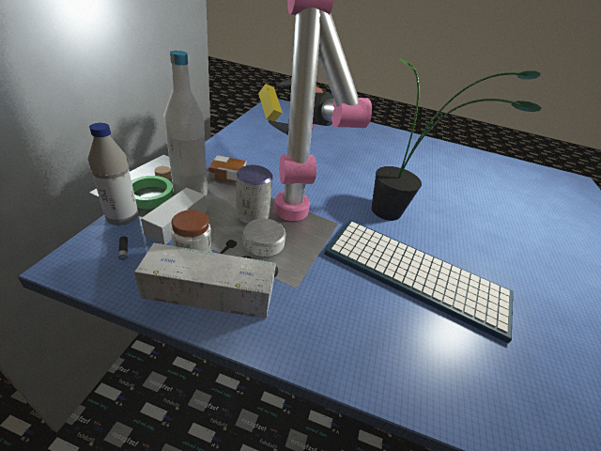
the can at 253,193 ↔ the keyboard at 426,278 distance ... 15.0 in
3D dist the spot at pixel 30,145 to the jar at 192,230 ... 21.8 in
est. distance the spot at pixel 251,238 to the block at 164,213 ... 6.9 in
depth reading for the jar at 192,230 ... 21.2 in
Euclidean distance the spot at pixel 169,215 to the spot at pixel 358,290 ... 15.3 in
